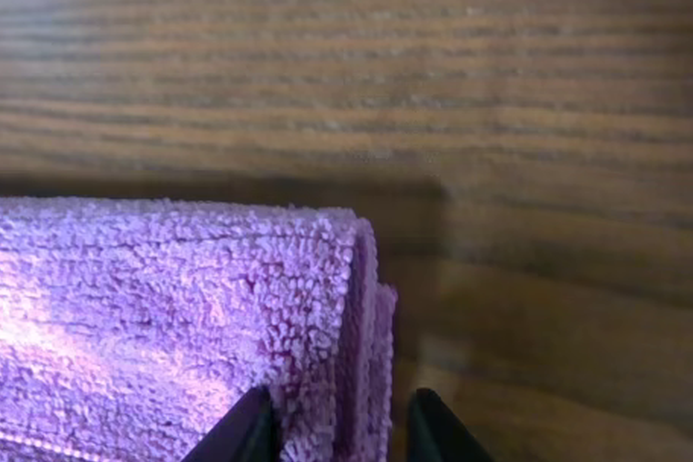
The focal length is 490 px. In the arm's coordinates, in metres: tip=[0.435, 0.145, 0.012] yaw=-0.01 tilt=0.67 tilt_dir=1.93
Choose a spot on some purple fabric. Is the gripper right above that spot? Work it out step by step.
Purple fabric: at (75, 322)
Going straight down, the gripper lands at: (337, 428)
Gap right in the image ≈ -0.068 m
Gap up in the image ≈ 0.020 m
Image right, in the arm's axes = (cos(yaw), sin(yaw)) = (cos(-0.01), sin(-0.01)) = (1.000, -0.010)
Image up, in the arm's axes = (-sin(yaw), cos(yaw)) = (0.010, 1.000)
Move = gap right · image right + gap up · image up = -0.068 · (1.000, -0.010) + 0.020 · (0.010, 1.000) = (-0.068, 0.021) m
Target = tip + move = (0.435, 0.145) + (-0.068, 0.021) = (0.367, 0.166) m
Length of the move = √((-0.068)² + 0.021²) = 0.071 m
Lined up (within 0.02 m)? 0.071 ≥ 0.02, so no
